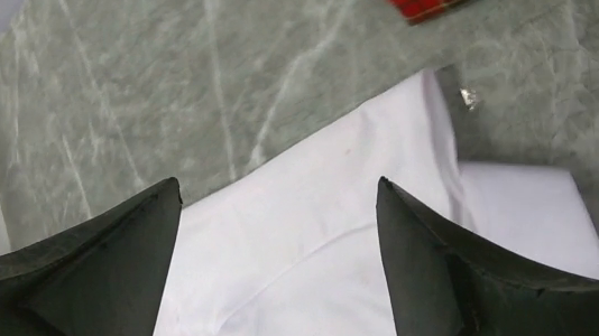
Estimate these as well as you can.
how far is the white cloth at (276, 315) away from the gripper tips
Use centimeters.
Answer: 19.9 cm
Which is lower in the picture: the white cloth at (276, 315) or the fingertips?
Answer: the white cloth at (276, 315)
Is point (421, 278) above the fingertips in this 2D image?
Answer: no
